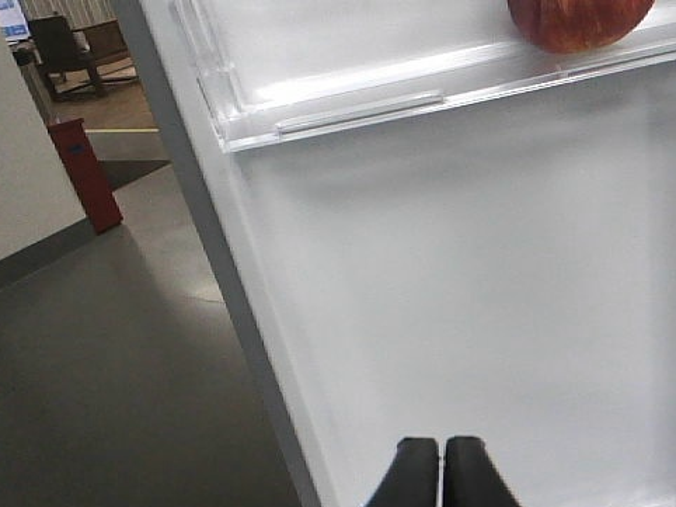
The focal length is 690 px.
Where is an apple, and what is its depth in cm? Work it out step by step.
Location: (578, 21)
Edges: (516, 27), (636, 27)
Size in the image = 636 - 516 = 120 px
True size ≈ 5.5 cm
Distance from the camera = focal length × true size / size in the image = 690 × 5.5 / 120 = 31.6 cm
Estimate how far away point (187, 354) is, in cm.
251.0
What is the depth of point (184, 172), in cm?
35.8
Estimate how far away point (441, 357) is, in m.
0.442
